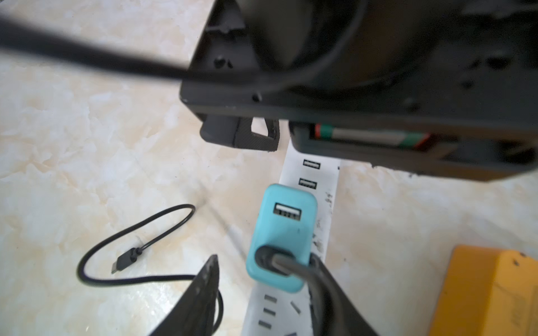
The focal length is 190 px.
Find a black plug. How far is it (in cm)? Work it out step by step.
Position in the image: (126, 260)
Edges: (112, 269), (141, 249)
Span in the image = sqrt((141 - 112)**2 + (269 - 249)**2) = 35 px
Actual span ~ 2.6 cm
Depth = focal length * actual span / span in the image = 190 * 2.6 / 35 = 14.1 cm
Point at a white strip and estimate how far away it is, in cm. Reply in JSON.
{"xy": [290, 321], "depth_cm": 11.0}
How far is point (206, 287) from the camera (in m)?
0.08
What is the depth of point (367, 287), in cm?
13.4
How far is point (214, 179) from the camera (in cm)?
16.7
